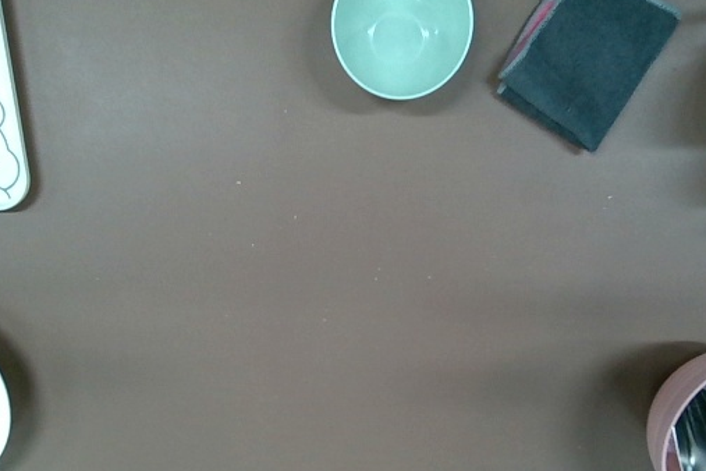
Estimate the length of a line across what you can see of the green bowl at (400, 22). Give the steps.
Real size ≈ 12.2 cm
Edge pixels: (332, 35), (471, 35)
Apparent size = 471 - 332 = 139 px
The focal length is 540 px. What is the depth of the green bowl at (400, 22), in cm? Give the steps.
Distance from the camera = focal length * real size / apparent size = 540 * 12.2 / 139 = 47.4 cm
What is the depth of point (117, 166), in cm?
53.6
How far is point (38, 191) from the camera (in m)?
0.54
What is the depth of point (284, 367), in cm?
58.5
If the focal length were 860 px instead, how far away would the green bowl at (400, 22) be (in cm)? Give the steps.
Distance from the camera = focal length * real size / apparent size = 860 * 12.2 / 139 = 75.5 cm
